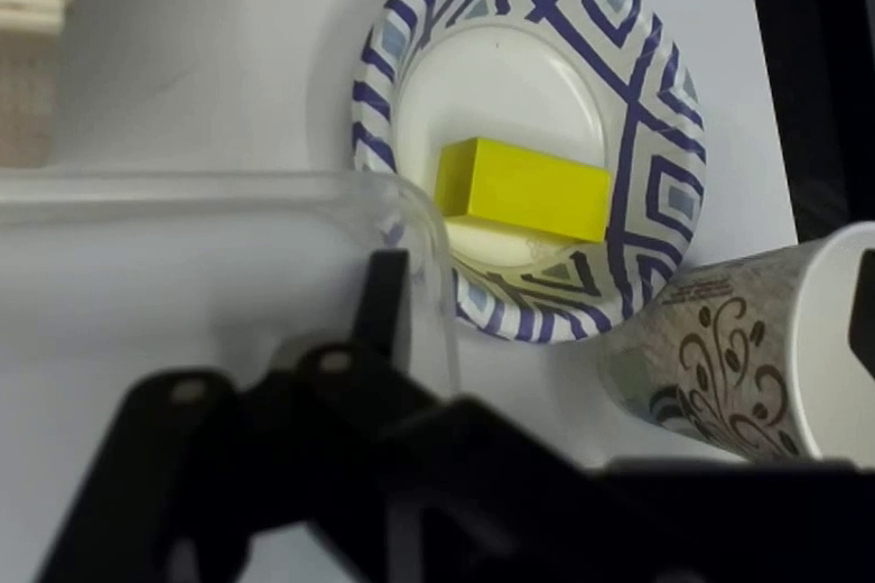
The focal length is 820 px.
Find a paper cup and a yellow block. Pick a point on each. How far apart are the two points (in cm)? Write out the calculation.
Paper cup: pixel (729, 366), depth ≈ 26.4 cm
Yellow block: pixel (526, 188), depth ≈ 29.9 cm
Offset across the image ≈ 8.5 cm
Depth offset = 29.9 - 26.4 = 3.5 cm
Straight-line distance = sqrt(offset across the image^2 + depth offset^2) = sqrt(8.5^2 + 3.5^2) = 9.2 cm
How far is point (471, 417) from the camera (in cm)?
9.5
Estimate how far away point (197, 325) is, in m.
0.155
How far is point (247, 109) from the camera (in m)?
0.285
